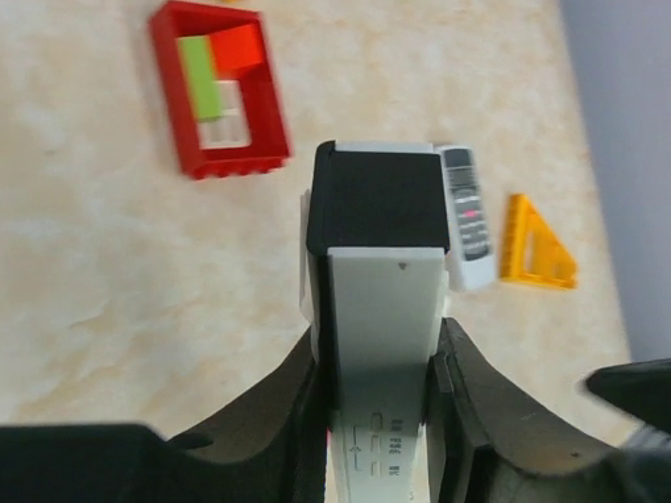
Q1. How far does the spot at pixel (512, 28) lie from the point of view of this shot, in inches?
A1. 25.3 in

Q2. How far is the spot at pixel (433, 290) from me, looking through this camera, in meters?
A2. 0.099 m

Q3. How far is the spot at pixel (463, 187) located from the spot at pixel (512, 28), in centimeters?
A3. 25.3 cm

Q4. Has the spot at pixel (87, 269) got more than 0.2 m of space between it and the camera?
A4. yes

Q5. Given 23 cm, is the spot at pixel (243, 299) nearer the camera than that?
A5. no

